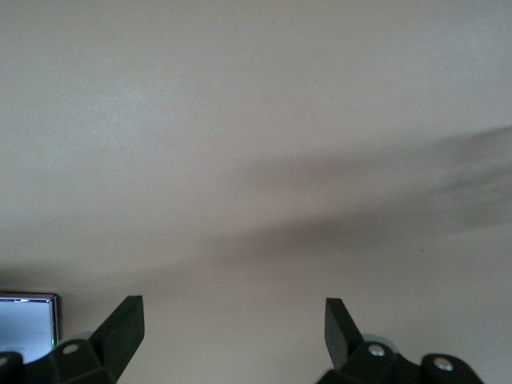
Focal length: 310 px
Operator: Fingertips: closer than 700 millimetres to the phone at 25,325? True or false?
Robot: True
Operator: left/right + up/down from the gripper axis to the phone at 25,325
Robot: Left by 239 millimetres and down by 102 millimetres
